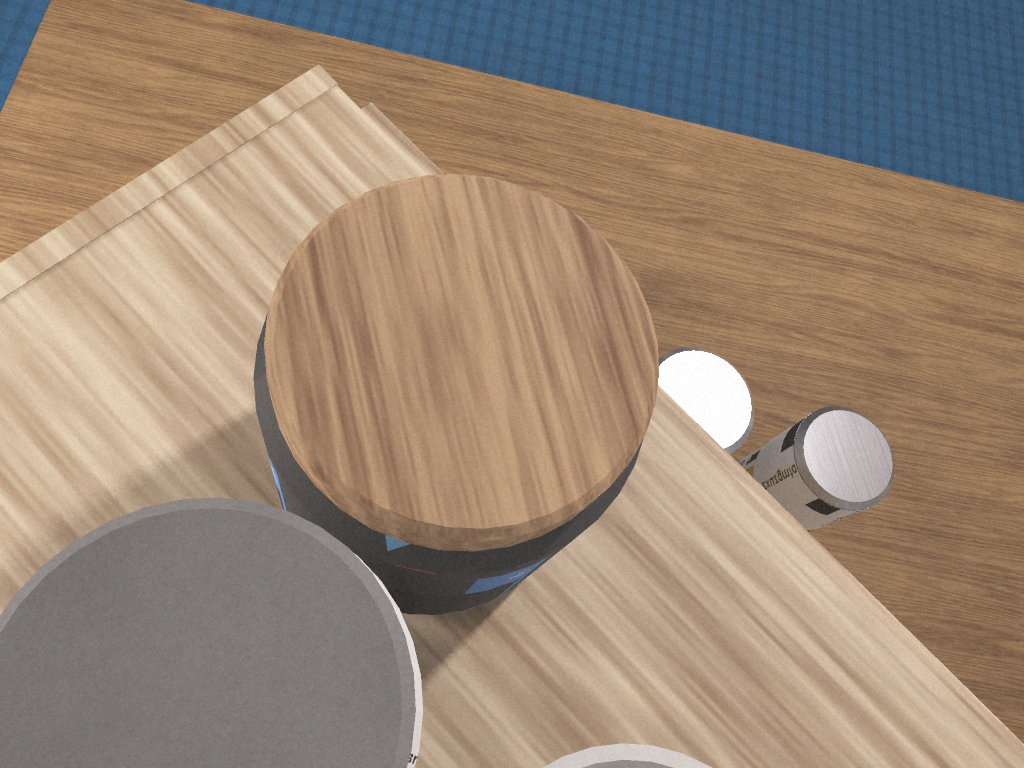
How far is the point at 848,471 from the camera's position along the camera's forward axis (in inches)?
21.27

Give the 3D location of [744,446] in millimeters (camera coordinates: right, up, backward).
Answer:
(174, -47, -670)

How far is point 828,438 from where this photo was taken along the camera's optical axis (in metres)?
0.546

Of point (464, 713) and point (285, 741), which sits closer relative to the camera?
point (285, 741)

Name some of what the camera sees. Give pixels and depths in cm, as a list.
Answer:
- can (825, 466): 53.9 cm

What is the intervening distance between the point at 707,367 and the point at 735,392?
23 mm

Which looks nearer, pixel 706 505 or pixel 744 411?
pixel 706 505

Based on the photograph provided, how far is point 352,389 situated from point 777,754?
0.177m

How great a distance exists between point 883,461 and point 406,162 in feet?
1.228

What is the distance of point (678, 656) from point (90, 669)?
191 mm

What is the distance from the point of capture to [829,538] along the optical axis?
656mm

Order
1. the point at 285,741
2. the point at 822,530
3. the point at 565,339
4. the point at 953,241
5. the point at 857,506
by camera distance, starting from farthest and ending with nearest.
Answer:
1. the point at 953,241
2. the point at 822,530
3. the point at 857,506
4. the point at 565,339
5. the point at 285,741

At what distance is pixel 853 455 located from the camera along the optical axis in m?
0.545

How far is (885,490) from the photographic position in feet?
1.777

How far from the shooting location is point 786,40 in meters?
1.748

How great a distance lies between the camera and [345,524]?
18.3cm

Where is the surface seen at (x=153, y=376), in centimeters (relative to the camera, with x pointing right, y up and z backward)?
(-10.8, 0.2, -27.0)

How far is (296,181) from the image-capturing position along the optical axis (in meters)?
0.302
